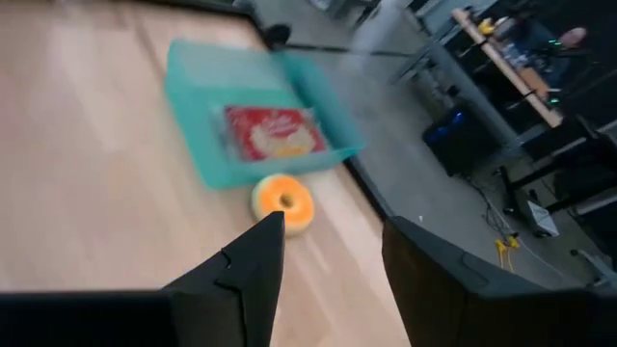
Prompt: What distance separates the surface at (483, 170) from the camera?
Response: 128.4 inches

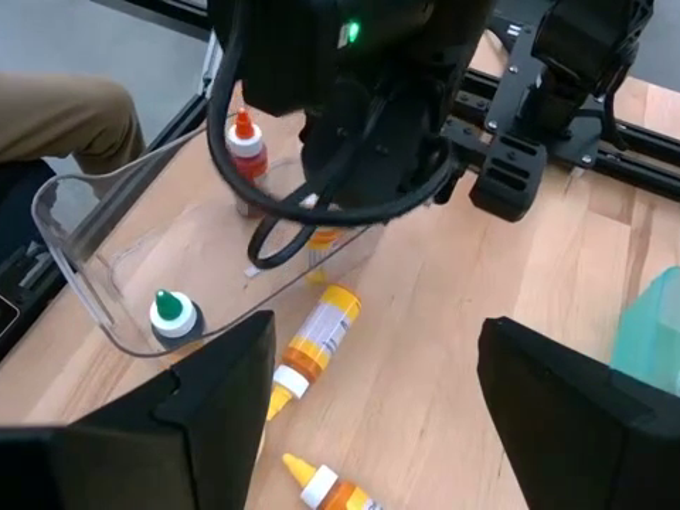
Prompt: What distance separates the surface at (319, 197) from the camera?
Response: 8.3 inches

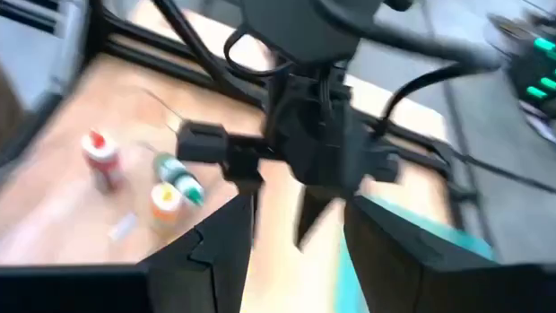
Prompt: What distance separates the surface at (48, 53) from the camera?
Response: 17.2 inches

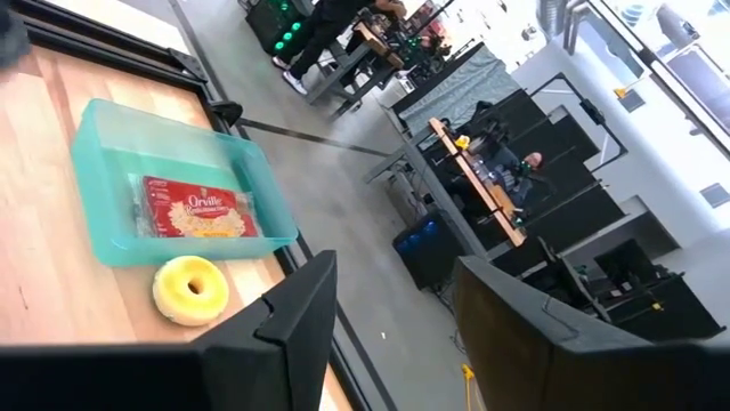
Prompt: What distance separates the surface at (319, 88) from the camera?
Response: 139.2 inches

